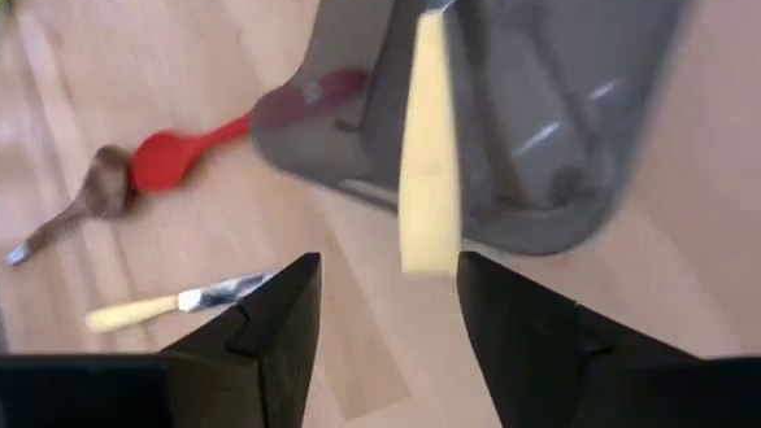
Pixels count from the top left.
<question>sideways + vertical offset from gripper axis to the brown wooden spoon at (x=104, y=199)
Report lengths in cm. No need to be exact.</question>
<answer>Left 21cm, down 6cm</answer>
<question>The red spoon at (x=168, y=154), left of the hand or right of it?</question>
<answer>Left</answer>
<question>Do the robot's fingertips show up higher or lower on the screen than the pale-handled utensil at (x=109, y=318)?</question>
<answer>Higher</answer>
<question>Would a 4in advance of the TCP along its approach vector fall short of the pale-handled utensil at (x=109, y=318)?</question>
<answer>Yep</answer>
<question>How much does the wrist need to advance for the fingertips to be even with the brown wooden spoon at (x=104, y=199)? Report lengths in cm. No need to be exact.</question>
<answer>22cm</answer>
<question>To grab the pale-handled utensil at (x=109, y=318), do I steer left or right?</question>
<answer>Left</answer>
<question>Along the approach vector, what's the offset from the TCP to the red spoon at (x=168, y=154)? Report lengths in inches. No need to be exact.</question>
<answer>8in</answer>
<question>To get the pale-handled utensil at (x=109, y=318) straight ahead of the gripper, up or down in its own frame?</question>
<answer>Down</answer>
